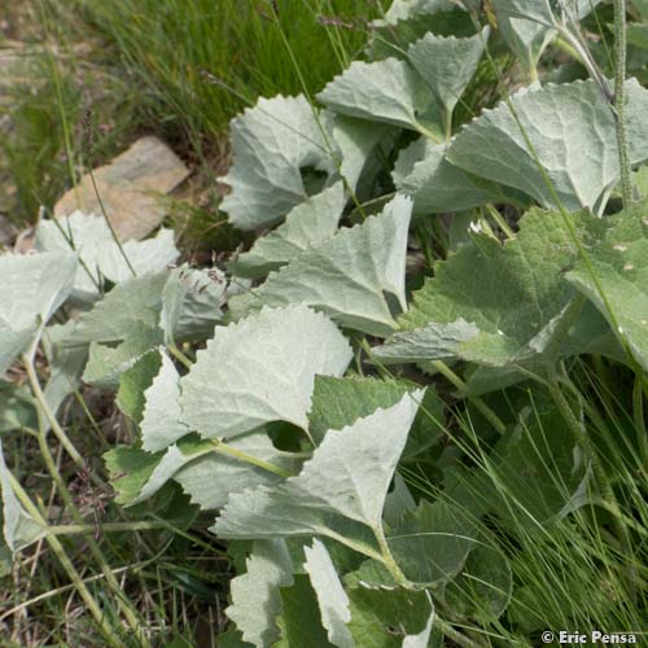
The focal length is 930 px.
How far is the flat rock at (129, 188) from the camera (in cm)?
180.2
